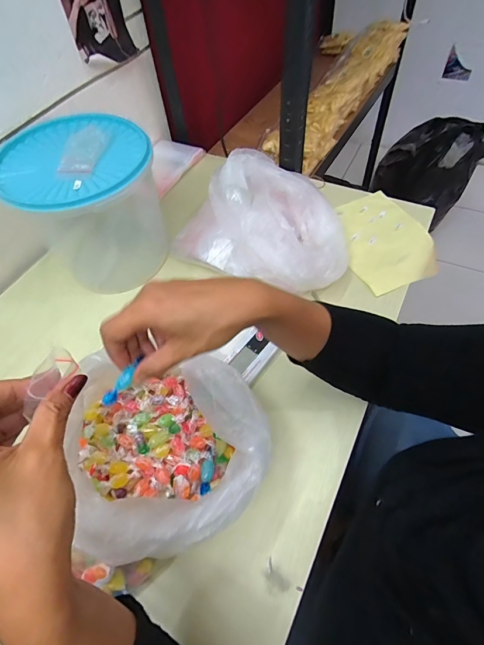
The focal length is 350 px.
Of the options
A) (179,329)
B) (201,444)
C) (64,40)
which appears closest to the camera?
(179,329)

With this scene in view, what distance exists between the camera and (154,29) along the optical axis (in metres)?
0.638

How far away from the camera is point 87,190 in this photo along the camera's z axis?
438 mm

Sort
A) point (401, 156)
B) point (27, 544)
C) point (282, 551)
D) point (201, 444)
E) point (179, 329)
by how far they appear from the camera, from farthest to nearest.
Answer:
point (401, 156), point (201, 444), point (282, 551), point (179, 329), point (27, 544)

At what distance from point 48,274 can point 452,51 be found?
1834 millimetres

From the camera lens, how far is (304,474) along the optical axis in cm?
40.9

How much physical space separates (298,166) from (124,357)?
0.610 meters

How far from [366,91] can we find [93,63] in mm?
801

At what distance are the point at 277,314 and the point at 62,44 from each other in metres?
0.568

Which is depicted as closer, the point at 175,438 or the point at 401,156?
the point at 175,438

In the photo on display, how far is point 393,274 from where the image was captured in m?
0.564

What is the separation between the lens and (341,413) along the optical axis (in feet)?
1.459

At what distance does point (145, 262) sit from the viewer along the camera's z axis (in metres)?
0.594

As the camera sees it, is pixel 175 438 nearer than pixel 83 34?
Yes

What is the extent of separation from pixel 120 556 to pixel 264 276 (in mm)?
380

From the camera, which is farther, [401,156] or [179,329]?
[401,156]

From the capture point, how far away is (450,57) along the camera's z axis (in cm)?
152.6

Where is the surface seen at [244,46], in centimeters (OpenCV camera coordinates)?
(0.4, -46.9, 59.8)

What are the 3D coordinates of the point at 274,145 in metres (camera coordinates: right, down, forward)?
(0.071, -0.388, 0.772)

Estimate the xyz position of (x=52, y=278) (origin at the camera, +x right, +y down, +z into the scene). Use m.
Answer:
(-0.310, -0.071, 0.576)

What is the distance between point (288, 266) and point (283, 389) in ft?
0.573

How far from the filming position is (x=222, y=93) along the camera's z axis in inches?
27.18

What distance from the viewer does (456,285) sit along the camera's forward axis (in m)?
1.478
